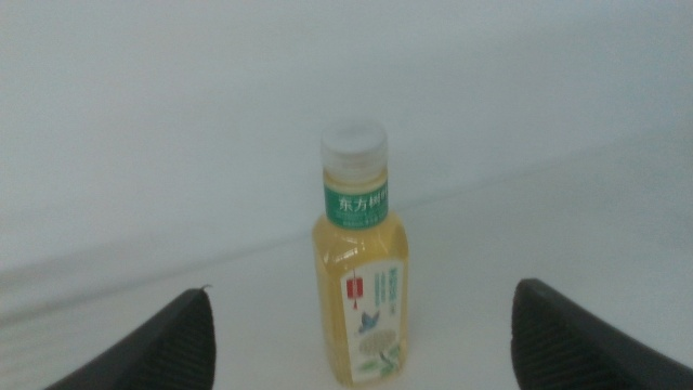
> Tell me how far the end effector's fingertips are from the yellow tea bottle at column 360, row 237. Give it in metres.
Roughly 0.187 m
